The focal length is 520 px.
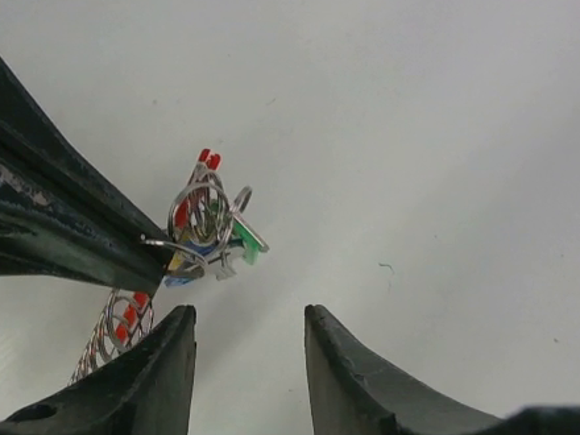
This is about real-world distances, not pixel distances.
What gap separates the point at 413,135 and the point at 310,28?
97 millimetres

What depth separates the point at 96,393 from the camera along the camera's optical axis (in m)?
0.08

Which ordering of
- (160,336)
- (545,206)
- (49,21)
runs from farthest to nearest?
(545,206)
(49,21)
(160,336)

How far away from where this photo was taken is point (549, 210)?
1.195 feet

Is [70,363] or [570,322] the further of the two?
[570,322]

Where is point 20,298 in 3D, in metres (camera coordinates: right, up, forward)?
(-0.134, -0.040, 0.245)

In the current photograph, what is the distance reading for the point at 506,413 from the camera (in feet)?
1.01

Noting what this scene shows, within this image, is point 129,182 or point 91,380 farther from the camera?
point 129,182

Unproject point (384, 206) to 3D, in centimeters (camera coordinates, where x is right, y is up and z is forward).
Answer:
(5.8, 0.6, 32.4)

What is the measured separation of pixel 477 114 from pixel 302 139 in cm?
13.4

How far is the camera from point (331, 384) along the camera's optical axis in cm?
9.8

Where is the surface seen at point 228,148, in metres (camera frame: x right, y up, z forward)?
(-0.036, 0.040, 0.304)

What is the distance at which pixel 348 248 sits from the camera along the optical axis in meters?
0.31

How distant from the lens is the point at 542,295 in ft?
1.12

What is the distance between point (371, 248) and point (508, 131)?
0.14m

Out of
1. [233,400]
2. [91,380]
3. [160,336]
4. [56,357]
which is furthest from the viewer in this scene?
[233,400]

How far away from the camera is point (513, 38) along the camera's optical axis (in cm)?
40.2

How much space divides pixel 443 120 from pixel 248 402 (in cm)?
22.6

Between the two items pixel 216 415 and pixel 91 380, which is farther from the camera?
pixel 216 415

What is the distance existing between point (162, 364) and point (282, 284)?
19.5cm

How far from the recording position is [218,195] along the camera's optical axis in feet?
0.48

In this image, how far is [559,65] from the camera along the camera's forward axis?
0.41 m
